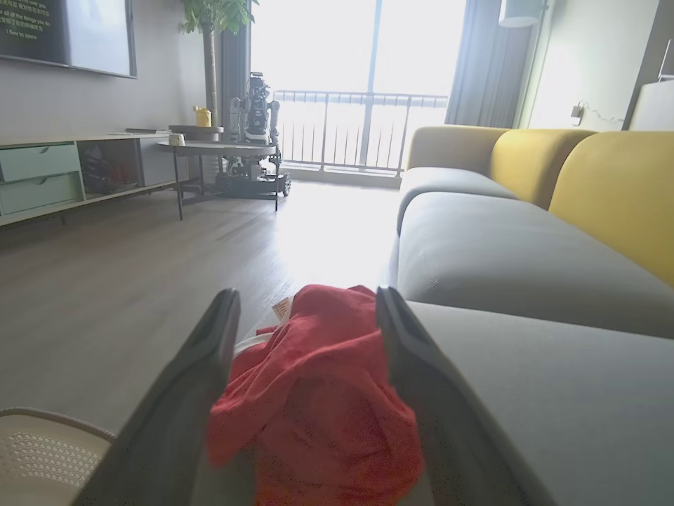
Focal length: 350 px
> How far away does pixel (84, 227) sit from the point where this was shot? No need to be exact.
Roughly 186 cm.
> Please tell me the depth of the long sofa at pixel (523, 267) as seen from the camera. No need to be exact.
The camera is 76 cm from the long sofa at pixel (523, 267).
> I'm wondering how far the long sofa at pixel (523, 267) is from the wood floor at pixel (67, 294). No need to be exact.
Around 147 cm.
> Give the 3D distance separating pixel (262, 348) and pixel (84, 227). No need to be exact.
Around 208 cm.
